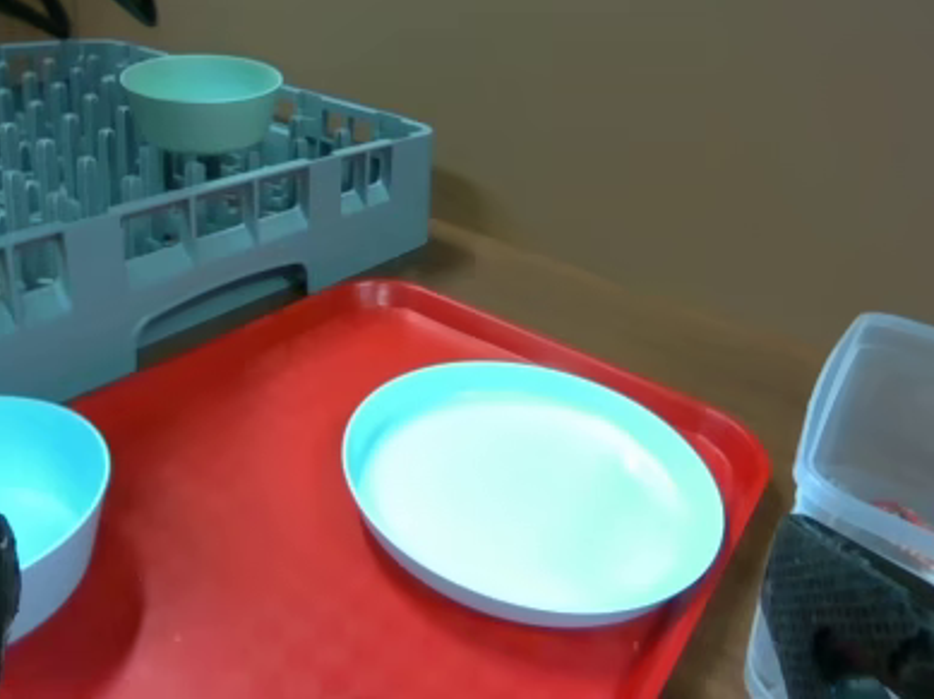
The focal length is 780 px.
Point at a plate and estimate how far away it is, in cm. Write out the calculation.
Pixel: (534, 493)
Opposite edges: (344, 448), (721, 542)
Apparent size = √((721 − 344)² + (542 − 448)²) = 389 px
Physical size ≈ 17.9 cm
Distance from the camera = focal length × physical size / apparent size = 780 × 17.9 / 389 = 35.9 cm
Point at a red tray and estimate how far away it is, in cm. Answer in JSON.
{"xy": [246, 601], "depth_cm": 31.6}
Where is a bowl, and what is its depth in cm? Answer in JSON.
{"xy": [224, 106], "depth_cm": 58.0}
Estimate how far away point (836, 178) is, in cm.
53.8
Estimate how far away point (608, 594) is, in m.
0.332
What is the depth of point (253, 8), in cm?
82.2
